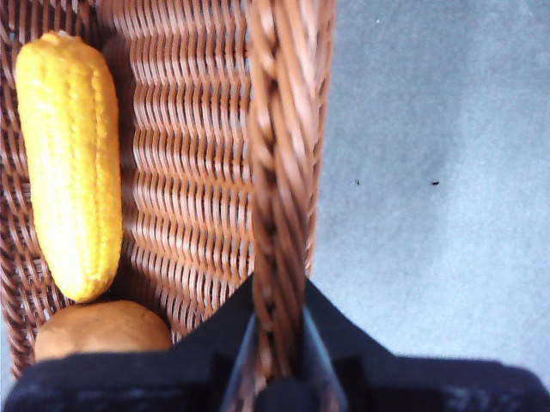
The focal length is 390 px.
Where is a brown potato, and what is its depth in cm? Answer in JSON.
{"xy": [99, 330], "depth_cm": 19.3}
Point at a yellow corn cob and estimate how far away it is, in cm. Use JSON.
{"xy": [74, 162], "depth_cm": 18.6}
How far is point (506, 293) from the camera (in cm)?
27.8
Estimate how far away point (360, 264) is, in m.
0.30
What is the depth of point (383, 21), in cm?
27.6
